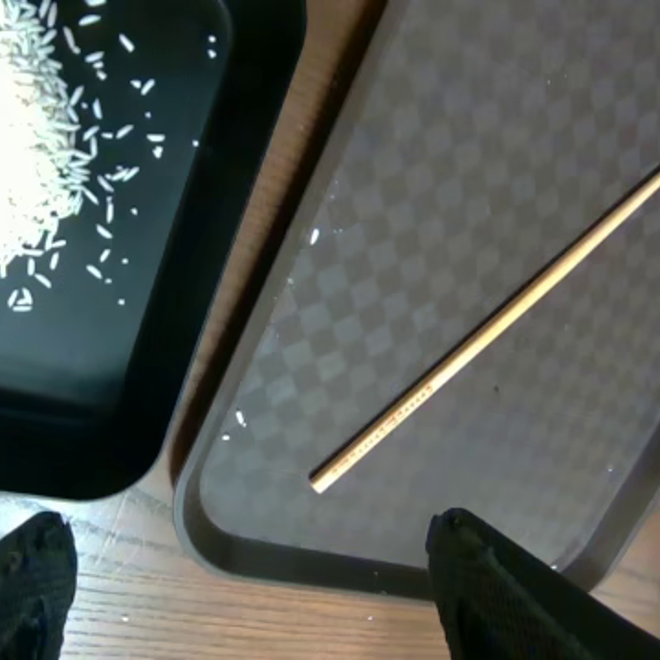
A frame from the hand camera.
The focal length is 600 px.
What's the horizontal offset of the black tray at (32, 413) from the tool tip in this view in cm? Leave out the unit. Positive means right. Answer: -8.2
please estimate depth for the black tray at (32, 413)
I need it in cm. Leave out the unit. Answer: 23.0
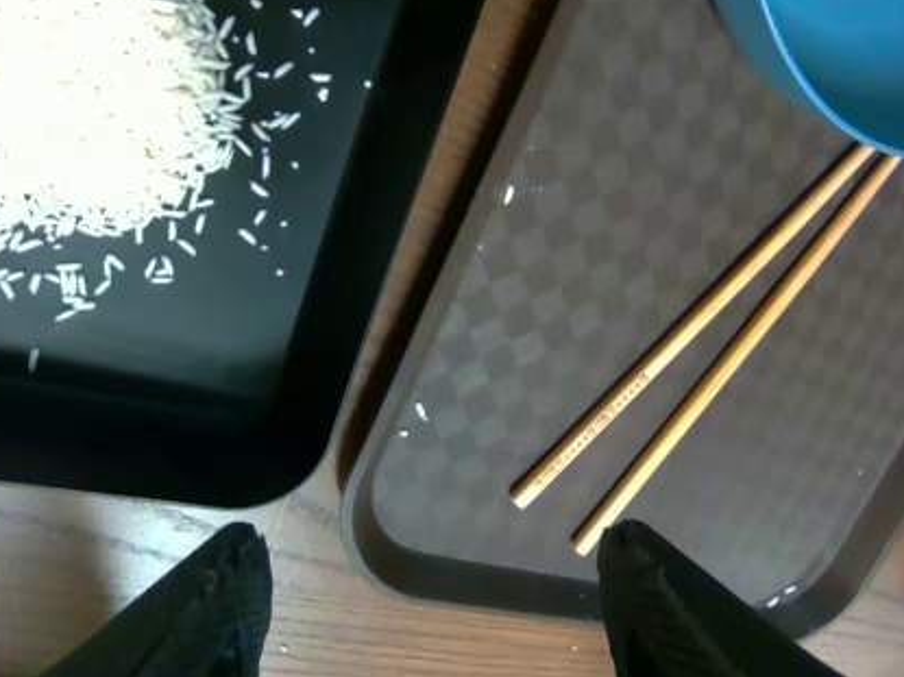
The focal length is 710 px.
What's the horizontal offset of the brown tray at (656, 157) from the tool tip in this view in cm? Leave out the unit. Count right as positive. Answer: 8.4
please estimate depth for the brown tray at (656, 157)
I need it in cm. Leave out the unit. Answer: 25.8
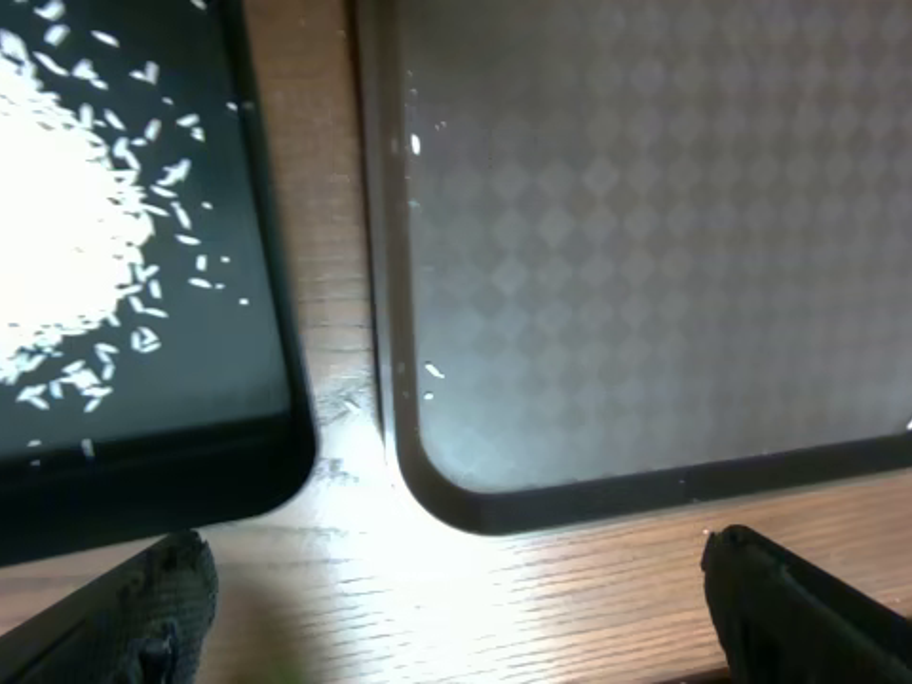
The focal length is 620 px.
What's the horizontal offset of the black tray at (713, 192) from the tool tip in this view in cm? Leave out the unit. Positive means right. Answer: 10.4
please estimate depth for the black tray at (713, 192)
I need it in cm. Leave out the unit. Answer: 24.5
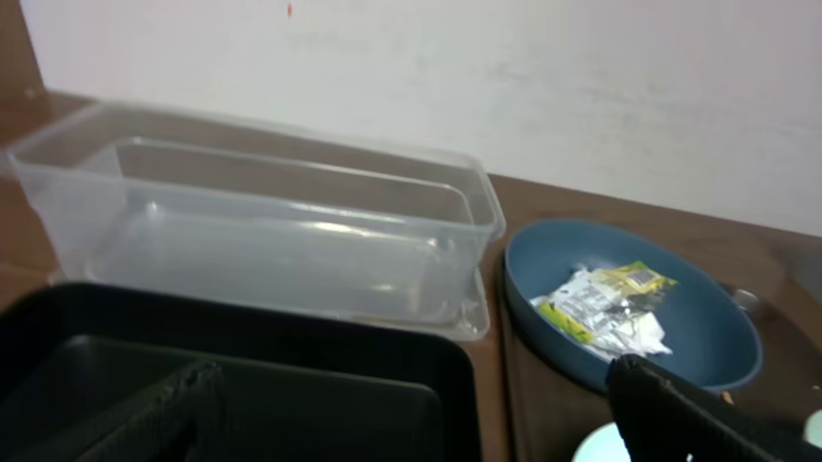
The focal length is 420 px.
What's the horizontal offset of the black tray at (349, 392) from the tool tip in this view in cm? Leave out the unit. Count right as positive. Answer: -4.2
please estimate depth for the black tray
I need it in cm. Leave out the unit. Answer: 27.8
